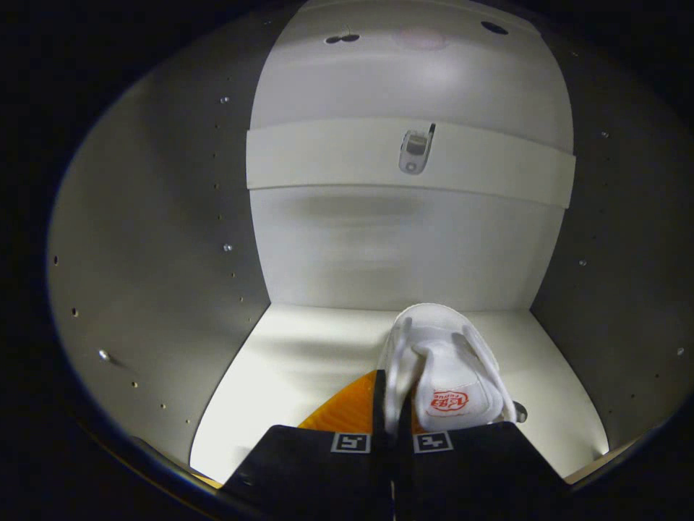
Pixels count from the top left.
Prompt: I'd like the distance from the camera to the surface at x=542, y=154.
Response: 15.0 centimeters.

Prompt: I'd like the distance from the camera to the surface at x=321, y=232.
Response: 23.5 centimeters.

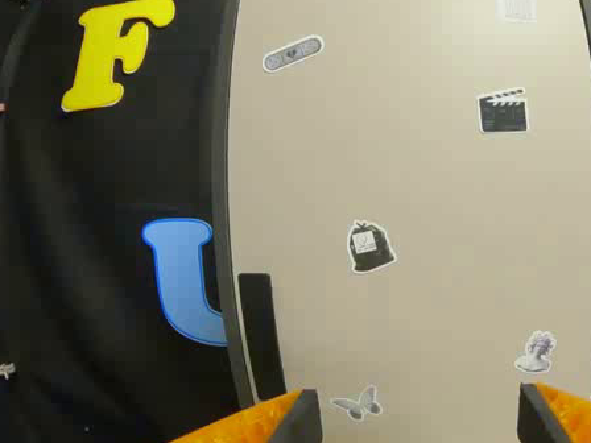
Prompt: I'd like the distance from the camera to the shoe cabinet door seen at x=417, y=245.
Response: 31.7 centimeters.

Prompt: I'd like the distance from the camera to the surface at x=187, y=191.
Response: 86.3 centimeters.

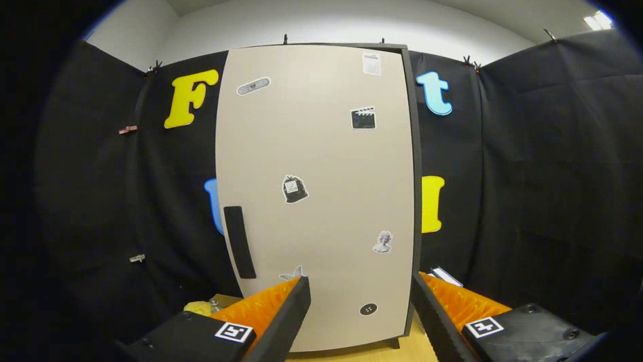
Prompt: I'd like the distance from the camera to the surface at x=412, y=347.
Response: 44.3 centimeters.

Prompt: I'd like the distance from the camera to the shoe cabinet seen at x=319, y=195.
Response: 29.7 centimeters.

